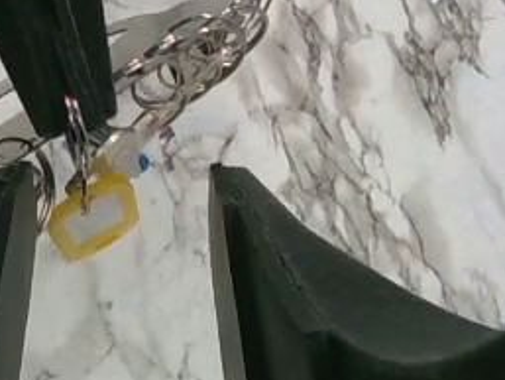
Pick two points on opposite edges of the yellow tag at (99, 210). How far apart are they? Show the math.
Physical span ≈ 2.2 cm
Edge pixels: (56, 241), (133, 187)
Apparent span = √((133 − 56)² + (241 − 187)²) = 94 px
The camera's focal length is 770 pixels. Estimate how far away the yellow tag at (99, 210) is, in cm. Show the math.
Depth = focal length × physical span ÷ apparent span = 770 × 2.2 ÷ 94 = 18.0 cm
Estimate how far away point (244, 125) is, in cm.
42.1
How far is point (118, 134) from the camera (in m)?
0.170
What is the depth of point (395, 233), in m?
0.434
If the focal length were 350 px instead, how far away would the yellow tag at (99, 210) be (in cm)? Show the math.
Depth = focal length × physical span ÷ apparent span = 350 × 2.2 ÷ 94 = 8.2 cm
